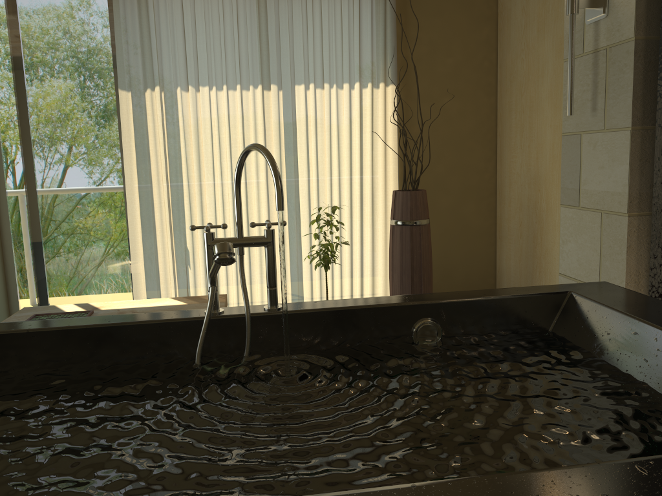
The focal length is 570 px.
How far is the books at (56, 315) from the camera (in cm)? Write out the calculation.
Edge pixels: (29, 317), (93, 313)
Actual span ~ 32.3 cm
Span in the image = sqrt((93 - 29)**2 + (317 - 313)**2) = 64 px
Distance = focal length * actual span / span in the image = 570 * 32.3 / 64 = 287.7 cm
